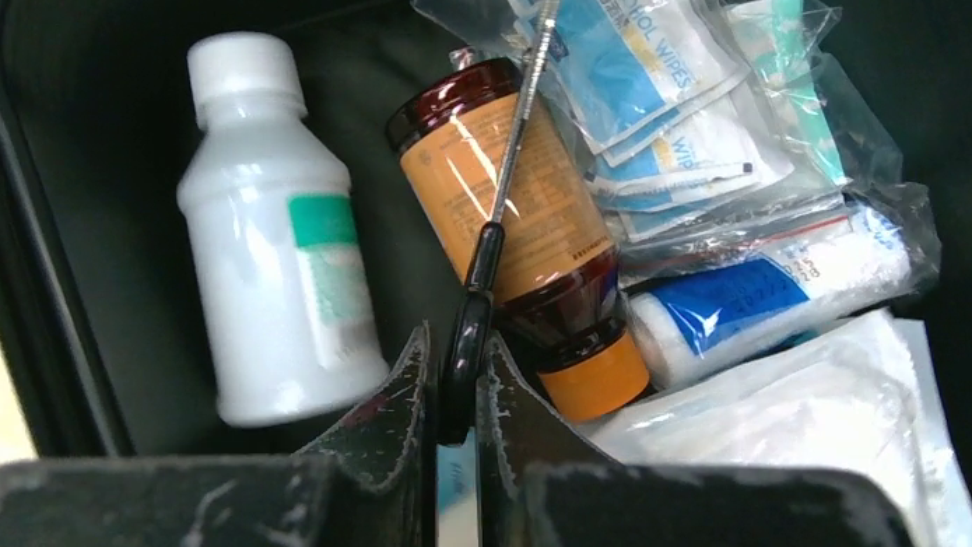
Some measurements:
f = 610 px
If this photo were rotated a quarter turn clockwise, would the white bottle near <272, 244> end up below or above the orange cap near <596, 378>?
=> above
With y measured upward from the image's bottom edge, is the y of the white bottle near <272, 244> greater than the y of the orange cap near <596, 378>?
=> yes
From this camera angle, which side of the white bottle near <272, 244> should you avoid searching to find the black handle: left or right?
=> left
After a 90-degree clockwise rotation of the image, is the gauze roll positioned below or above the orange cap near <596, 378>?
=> below
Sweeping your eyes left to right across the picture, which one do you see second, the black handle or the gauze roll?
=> the gauze roll
